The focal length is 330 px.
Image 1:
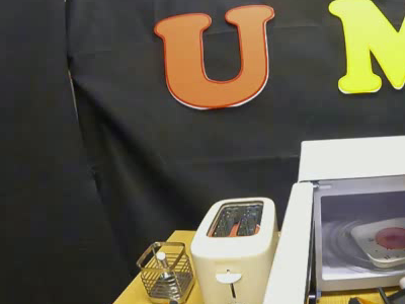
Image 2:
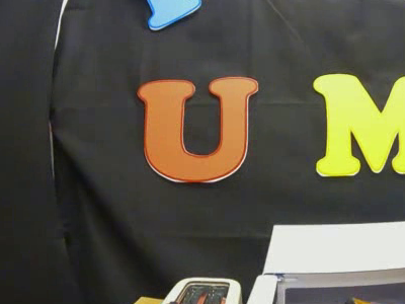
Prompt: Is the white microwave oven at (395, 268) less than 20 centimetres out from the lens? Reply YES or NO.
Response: NO

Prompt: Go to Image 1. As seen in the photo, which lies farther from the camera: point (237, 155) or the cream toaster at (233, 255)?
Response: Point (237, 155)

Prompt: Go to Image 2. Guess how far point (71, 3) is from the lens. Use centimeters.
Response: 85.6 centimetres

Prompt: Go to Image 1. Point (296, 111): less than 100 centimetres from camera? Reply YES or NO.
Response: YES

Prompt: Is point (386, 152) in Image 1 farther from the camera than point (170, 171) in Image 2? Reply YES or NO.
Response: NO

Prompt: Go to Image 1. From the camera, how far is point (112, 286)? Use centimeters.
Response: 87.0 centimetres

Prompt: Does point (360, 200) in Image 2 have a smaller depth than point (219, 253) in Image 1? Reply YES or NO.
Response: NO

